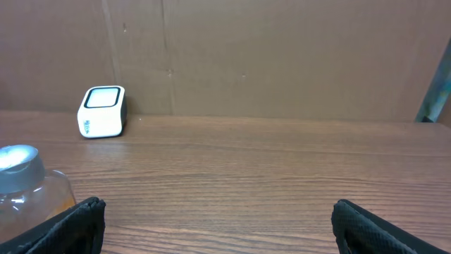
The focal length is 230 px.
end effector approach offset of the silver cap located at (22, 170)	64 millimeters
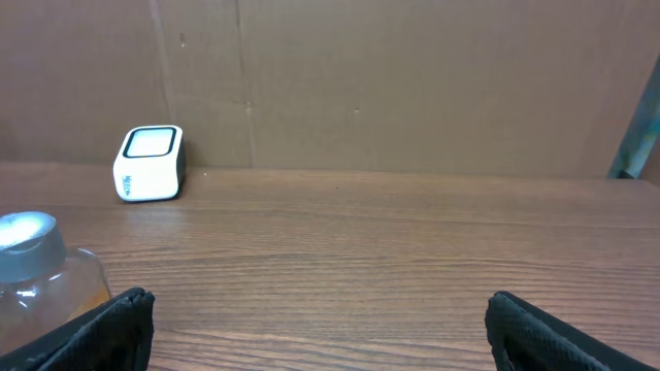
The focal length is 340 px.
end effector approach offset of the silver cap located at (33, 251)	63 millimeters
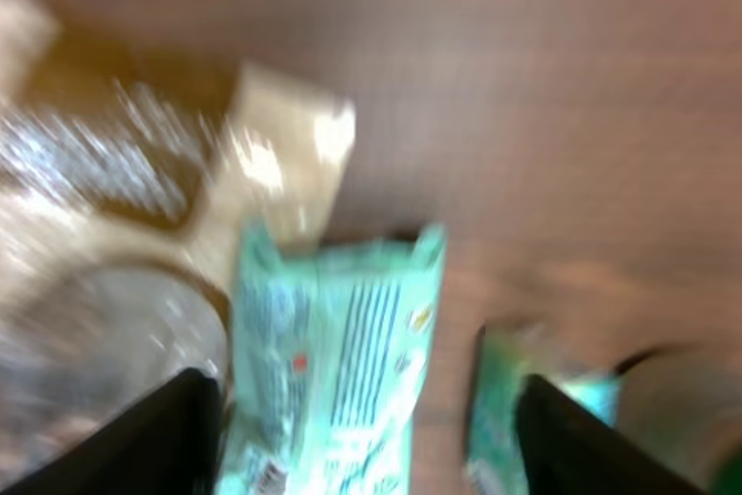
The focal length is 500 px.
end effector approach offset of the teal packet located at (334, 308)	70 millimeters
